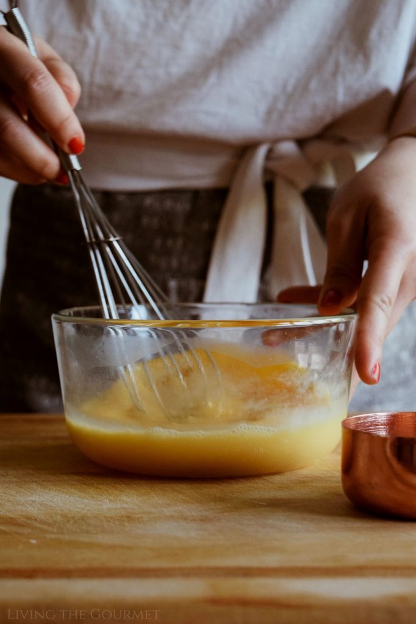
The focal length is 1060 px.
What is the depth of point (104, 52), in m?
0.74
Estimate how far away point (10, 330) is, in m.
0.83
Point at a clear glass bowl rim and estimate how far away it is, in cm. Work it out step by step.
Pixel: (207, 322)
Opposite edges: (52, 317), (357, 317)
Size in the image = 357 - 52 = 305 px
Physical size ≈ 15.4 cm
Depth = focal length * physical size / size in the image = 1060 * 15.4 / 305 = 53.5 cm
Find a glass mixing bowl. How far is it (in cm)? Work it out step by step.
Pixel: (205, 388)
Opposite edges: (62, 388), (347, 386)
Size in the image = sqrt((347 - 62)^2 + (388 - 386)^2) = 285 px
Physical size ≈ 14.4 cm
Depth = focal length * physical size / size in the image = 1060 * 14.4 / 285 = 53.6 cm
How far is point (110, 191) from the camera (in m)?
0.79
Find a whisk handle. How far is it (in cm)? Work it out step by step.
Pixel: (28, 40)
Opposite edges: (11, 8), (71, 170)
Size in the image = sqrt((71 - 11)^2 + (170 - 8)^2) = 173 px
Physical size ≈ 10.2 cm
Depth = focal length * physical size / size in the image = 1060 * 10.2 / 173 = 62.5 cm
